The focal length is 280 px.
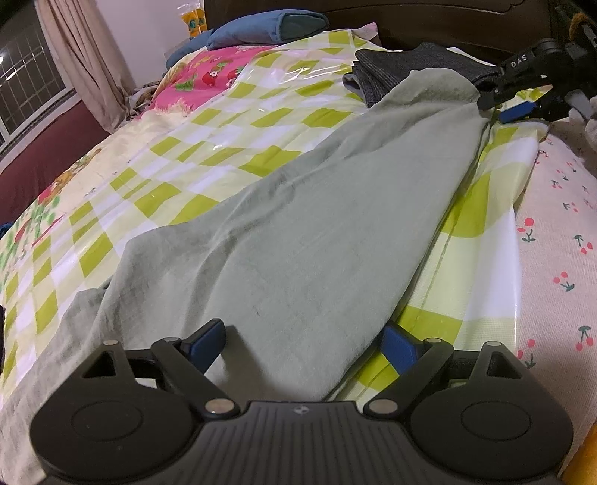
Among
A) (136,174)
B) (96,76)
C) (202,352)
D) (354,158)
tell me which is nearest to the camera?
(202,352)

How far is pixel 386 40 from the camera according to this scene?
60.6cm

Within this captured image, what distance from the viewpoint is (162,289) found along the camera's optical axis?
0.588ft

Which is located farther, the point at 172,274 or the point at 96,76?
the point at 96,76

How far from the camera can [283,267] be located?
176mm

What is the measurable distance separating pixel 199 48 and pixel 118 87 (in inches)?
47.32

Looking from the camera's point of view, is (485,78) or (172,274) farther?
(485,78)

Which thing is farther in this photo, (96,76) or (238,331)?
(96,76)

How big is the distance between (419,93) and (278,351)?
1.072 ft

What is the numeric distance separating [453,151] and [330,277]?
17.5cm

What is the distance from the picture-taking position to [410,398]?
0.202ft

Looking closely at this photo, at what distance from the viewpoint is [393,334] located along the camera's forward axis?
0.389 ft

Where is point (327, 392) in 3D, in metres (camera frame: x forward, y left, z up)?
(0.123, -0.013, -0.064)

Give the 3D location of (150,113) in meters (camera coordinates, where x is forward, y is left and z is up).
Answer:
(0.699, 0.465, 0.459)

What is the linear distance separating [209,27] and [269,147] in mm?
1304

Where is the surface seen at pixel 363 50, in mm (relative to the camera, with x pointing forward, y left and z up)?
(369, -110, 357)

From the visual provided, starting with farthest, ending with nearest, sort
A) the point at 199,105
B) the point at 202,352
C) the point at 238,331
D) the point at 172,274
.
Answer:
the point at 199,105 → the point at 172,274 → the point at 238,331 → the point at 202,352

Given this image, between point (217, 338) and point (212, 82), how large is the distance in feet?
2.420

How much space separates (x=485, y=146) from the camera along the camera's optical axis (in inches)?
8.71

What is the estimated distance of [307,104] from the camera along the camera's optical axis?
400 mm

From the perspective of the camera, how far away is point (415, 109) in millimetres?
267

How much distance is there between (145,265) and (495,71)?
48.6cm

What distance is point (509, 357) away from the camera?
0.233 feet
